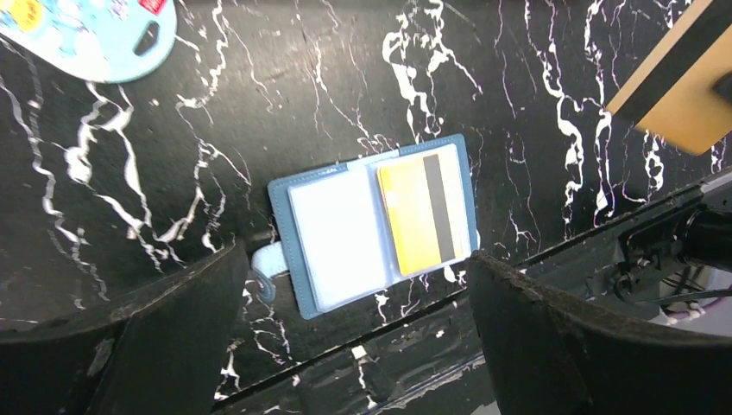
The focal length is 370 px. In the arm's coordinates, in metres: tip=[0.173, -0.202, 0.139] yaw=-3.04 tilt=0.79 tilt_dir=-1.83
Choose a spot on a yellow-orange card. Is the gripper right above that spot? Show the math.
Yellow-orange card: at (413, 216)
Going straight down, the gripper lands at: (301, 214)
Gap right in the picture ≈ 0.086 m
Gap up in the picture ≈ -0.007 m
Picture right, in the arm's axes = (cos(yaw), sin(yaw)) = (cos(-3.04), sin(-3.04)) = (-0.995, -0.101)
Picture up, in the arm's axes = (-sin(yaw), cos(yaw)) = (0.101, -0.995)
Move = gap right × picture right + gap up × picture up = 0.086 × (-0.995, -0.101) + (-0.007) × (0.101, -0.995) = (-0.086, -0.002) m
Target = tip + move = (0.173, -0.202) + (-0.086, -0.002) = (0.087, -0.204) m
Distance to move = √((-0.086)² + (-0.002)²) = 0.086 m
Lined up (within 0.02 m)? 0.086 ≥ 0.02, so no
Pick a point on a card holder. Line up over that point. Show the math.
Card holder: at (324, 229)
Going straight down, the gripper lands at: (301, 214)
Gap right in the picture ≈ 0.016 m
Gap up in the picture ≈ -0.012 m
Picture right, in the arm's axes = (cos(yaw), sin(yaw)) = (cos(-3.04), sin(-3.04)) = (-0.995, -0.101)
Picture up, in the arm's axes = (-sin(yaw), cos(yaw)) = (0.101, -0.995)
Move = gap right × picture right + gap up × picture up = 0.016 × (-0.995, -0.101) + (-0.012) × (0.101, -0.995) = (-0.017, 0.010) m
Target = tip + move = (0.173, -0.202) + (-0.017, 0.010) = (0.156, -0.192) m
Distance to move = √((-0.017)² + 0.010²) = 0.01972 m
Lined up to begin with (within 0.02 m)? 0.01972 < 0.02, so yes
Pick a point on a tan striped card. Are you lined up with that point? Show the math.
Tan striped card: at (682, 104)
Going straight down, the gripper lands at: (301, 214)
Gap right in the picture ≈ 0.170 m
Gap up in the picture ≈ 0.066 m
Picture right, in the arm's axes = (cos(yaw), sin(yaw)) = (cos(-3.04), sin(-3.04)) = (-0.995, -0.101)
Picture up, in the arm's axes = (-sin(yaw), cos(yaw)) = (0.101, -0.995)
Move = gap right × picture right + gap up × picture up = 0.170 × (-0.995, -0.101) + 0.066 × (0.101, -0.995) = (-0.162, -0.083) m
Target = tip + move = (0.173, -0.202) + (-0.162, -0.083) = (0.011, -0.285) m
Distance to move = √((-0.162)² + (-0.083)²) = 0.182 m
Lined up (within 0.02 m)? 0.182 ≥ 0.02, so no
